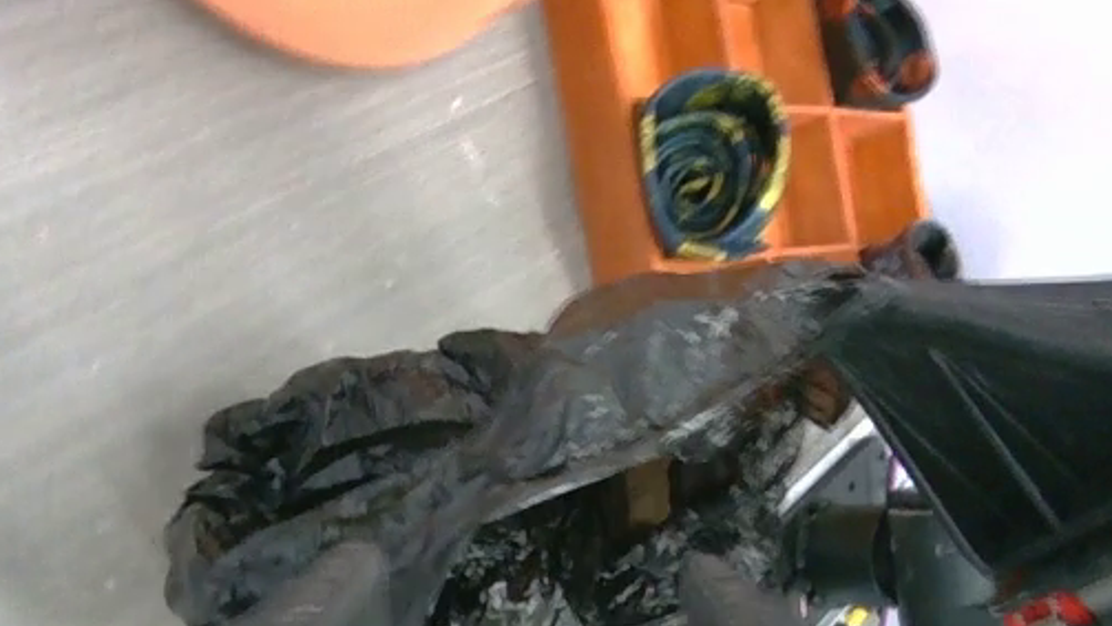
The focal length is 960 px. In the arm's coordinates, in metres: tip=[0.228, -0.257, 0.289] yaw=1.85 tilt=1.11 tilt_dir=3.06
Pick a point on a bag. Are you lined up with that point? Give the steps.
Bag: at (361, 463)
Where the gripper would land if lowered straight down: (121, 559)
Offset right in the image: about 0.006 m
Offset up in the image: about 0.022 m
Image right, in the arm's axes = (cos(yaw), sin(yaw)) = (cos(1.85), sin(1.85)) = (-0.276, 0.961)
Image up, in the arm's axes = (-sin(yaw), cos(yaw)) = (-0.961, -0.276)
Move = offset right * image right + offset up * image up = 0.006 * (-0.276, 0.961) + 0.022 * (-0.961, -0.276) = (-0.023, 0.000) m
Goal = tip + move = (0.228, -0.257) + (-0.023, 0.000) = (0.205, -0.257) m
Length of the move = sqrt((-0.023)^2 + 0.000^2) = 0.023 m
Lined up (within 0.02 m)? 0.023 >= 0.02, so no
